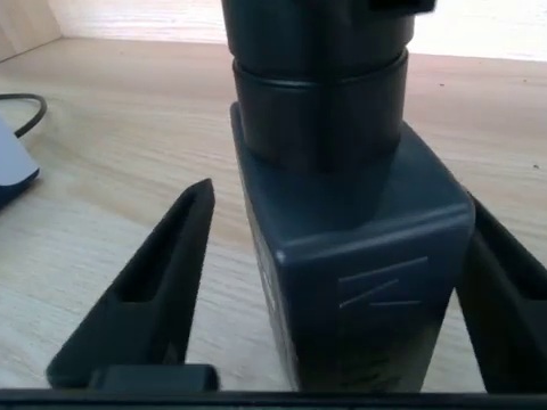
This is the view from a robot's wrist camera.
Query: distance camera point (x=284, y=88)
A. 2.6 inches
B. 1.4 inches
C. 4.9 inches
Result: A.
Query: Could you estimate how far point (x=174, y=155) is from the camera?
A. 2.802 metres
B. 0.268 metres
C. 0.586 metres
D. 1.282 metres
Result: B.
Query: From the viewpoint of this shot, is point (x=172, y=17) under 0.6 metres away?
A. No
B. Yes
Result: B.
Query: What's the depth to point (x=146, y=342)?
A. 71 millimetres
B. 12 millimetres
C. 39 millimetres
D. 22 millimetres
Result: A.
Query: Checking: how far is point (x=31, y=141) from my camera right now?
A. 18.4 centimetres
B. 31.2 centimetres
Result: B.
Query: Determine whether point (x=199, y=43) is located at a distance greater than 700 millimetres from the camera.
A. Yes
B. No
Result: B.
